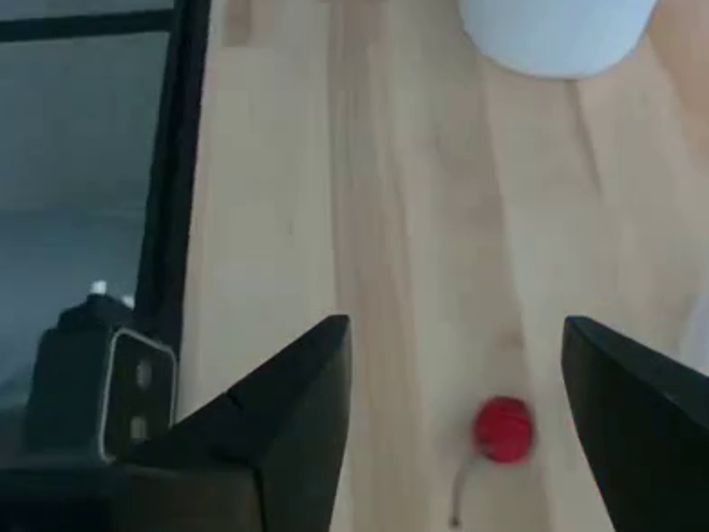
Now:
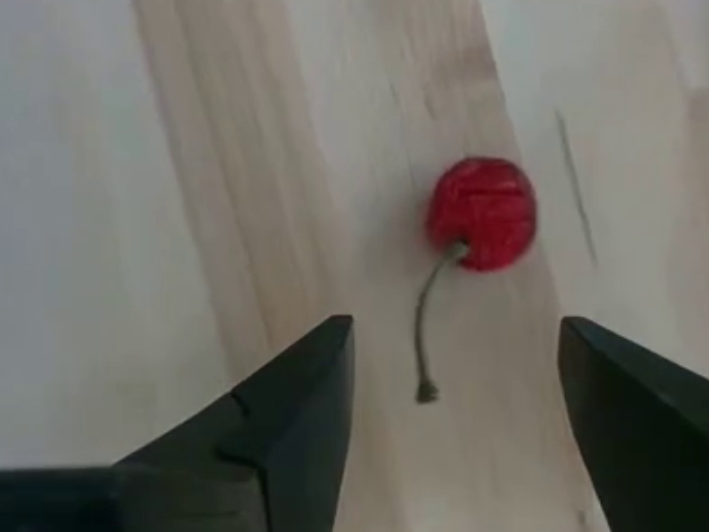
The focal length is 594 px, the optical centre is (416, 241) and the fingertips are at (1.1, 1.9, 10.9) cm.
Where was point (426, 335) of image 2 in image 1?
[462, 494]
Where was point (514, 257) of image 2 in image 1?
[519, 456]
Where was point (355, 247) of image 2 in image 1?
[429, 433]
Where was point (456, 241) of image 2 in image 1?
[485, 441]
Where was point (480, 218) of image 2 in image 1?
[499, 430]
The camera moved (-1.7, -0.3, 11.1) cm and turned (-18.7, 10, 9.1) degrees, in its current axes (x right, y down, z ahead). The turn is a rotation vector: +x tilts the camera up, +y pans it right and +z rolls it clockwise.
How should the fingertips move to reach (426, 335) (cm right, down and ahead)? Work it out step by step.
Same point in image 1: (462, 494)
Lens distortion: small
With the camera's turn undone = (462, 494) rotated by (18.7, -10, -9.1) degrees = (380, 285)
Parallax in y = 285 - 335 = -50 px
Pixels from centre = 285 - 241 = 44 px
Depth = (focal length * move down - pixels from centre * move ahead) / parallax = (594 * (-0.3) - 44 * 11.1) / (-50) = (-178.2 - 488.4) / (-50) = -666.6 / (-50) = 13.3 cm
Right of the camera = (x - centre x) * depth / focal length = (426 - 416) * 13.3 / 594 = 0.2 cm
Down from the camera = (y - centre y) * depth / focal length = (335 - 241) * 13.3 / 594 = 2.1 cm
Offset = (right, down, depth) - fingertips = (0.2, 2.1, 13.3) - (1.1, 1.9, 10.9) = (-0.9, 0.2, 2.4) cm
Between the fingers? no
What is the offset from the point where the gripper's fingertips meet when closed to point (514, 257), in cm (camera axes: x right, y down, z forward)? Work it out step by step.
Same point in image 1: (519, 456)
Lens distortion: small
With the camera's turn undone = (519, 456) rotated by (18.7, -10, -9.1) degrees = (426, 243)
Parallax in x = 426 - 514 = -88 px
Pixels from centre = 426 - 416 = 10 px
Depth = (focal length * move right - pixels from centre * move ahead) / parallax = (594 * (-1.7) - 10 * 11.1) / (-88) = (-1009.8 - 111) / (-88) = -1120.8 / (-88) = 12.7 cm
Right of the camera = (x - centre x) * depth / focal length = (514 - 416) * 12.7 / 594 = 2.1 cm
Down from the camera = (y - centre y) * depth / focal length = (257 - 241) * 12.7 / 594 = 0.3 cm
Offset = (right, down, depth) - fingertips = (2.1, 0.3, 12.7) - (1.1, 1.9, 10.9) = (1.0, -1.6, 1.8) cm
Between the fingers? no
